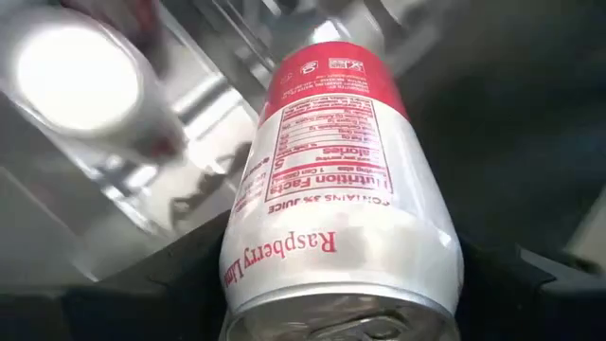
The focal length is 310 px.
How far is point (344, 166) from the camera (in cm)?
7.9
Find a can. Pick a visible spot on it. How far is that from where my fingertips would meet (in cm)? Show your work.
Where the fingertips would meet: at (334, 227), depth ~ 11.0 cm
Can: at (342, 257), depth ~ 6.6 cm
Ahead = object depth - fingertip depth = 6.6 - 11.0 = -4.4 cm
Right of the fingertips ~ -0.2 cm
Down from the fingertips ~ -0.1 cm
Straight-line distance = sqrt(ahead**2 + right**2 + down**2) = sqrt((-4.4)**2 + (-0.2)**2 + (-0.1)**2) = 4.4 cm
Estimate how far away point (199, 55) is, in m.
0.281
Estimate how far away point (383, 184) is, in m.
0.077
